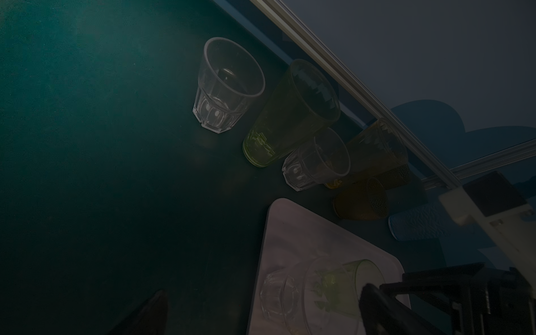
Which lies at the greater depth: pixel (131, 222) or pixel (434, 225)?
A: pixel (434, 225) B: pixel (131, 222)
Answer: A: pixel (434, 225)
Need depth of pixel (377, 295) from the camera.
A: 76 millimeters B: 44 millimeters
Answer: A: 76 millimeters
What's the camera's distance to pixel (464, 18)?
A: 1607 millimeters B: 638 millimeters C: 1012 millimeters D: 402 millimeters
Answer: D: 402 millimeters
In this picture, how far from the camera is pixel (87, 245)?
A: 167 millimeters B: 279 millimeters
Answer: A: 167 millimeters
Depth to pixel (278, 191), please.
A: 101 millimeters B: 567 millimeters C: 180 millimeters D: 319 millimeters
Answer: D: 319 millimeters
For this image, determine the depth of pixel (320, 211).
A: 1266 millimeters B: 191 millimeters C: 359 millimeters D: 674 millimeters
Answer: C: 359 millimeters
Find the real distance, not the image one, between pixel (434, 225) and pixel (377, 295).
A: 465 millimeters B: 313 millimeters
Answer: A: 465 millimeters
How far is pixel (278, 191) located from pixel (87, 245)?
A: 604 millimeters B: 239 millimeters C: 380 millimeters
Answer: B: 239 millimeters
